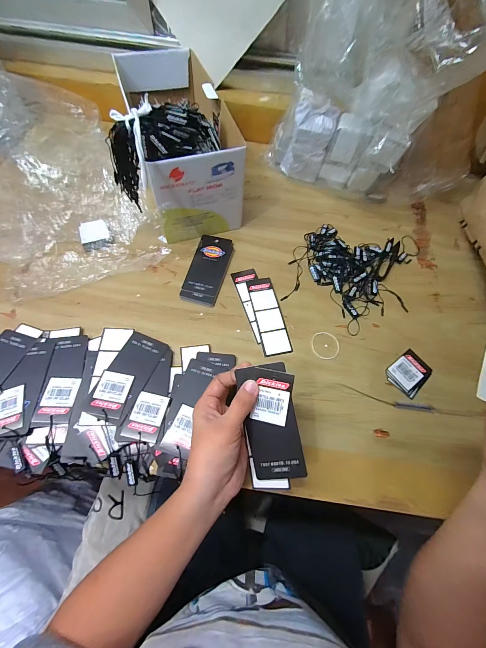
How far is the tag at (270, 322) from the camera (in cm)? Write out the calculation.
Opposite edges: (258, 278), (279, 355)
Actual size ~ 11.1 cm
Size in pixels = sqrt((279 - 258)**2 + (355 - 278)**2) = 80 px
Focal length ~ 280 px
Depth = focal length * actual size / size in pixels = 280 * 11.1 / 80 = 38.9 cm
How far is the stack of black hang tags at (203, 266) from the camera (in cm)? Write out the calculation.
Opposite edges: (219, 237), (195, 303)
Actual size ~ 10.5 cm
Size in pixels = sqrt((219 - 195)**2 + (303 - 237)**2) = 70 px
Depth = focal length * actual size / size in pixels = 280 * 10.5 / 70 = 42.0 cm
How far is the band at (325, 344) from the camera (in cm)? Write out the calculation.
Opposite edges: (310, 346), (339, 346)
Actual size ~ 3.9 cm
Size in pixels = 339 - 310 = 29 px
Depth = focal length * actual size / size in pixels = 280 * 3.9 / 29 = 37.7 cm
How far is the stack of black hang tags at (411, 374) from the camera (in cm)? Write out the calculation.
Opposite edges: (392, 362), (421, 388)
Actual size ~ 5.0 cm
Size in pixels = sqrt((421 - 392)**2 + (388 - 362)**2) = 39 px
Depth = focal length * actual size / size in pixels = 280 * 5.0 / 39 = 35.9 cm
